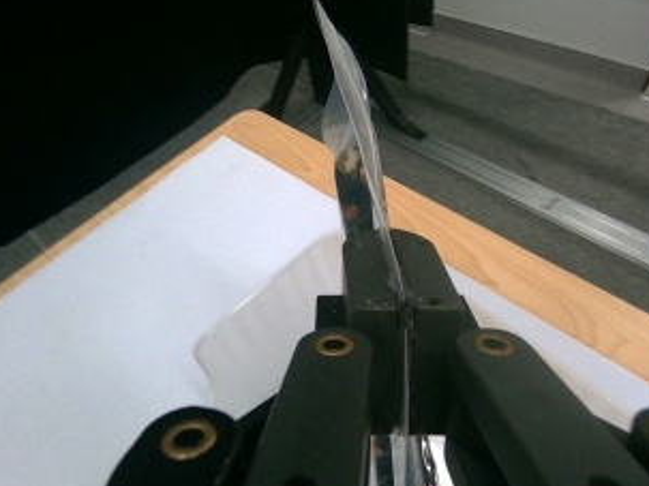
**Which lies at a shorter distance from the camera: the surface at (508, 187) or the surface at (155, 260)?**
the surface at (155, 260)

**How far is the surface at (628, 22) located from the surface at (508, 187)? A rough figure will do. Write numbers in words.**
sixty-one centimetres

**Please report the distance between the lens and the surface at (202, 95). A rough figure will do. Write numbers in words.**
one hundred fifty-five centimetres

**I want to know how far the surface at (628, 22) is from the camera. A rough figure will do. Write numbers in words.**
one hundred thirty centimetres

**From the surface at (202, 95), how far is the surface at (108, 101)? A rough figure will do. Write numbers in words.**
thirty-one centimetres

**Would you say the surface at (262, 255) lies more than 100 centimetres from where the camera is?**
no

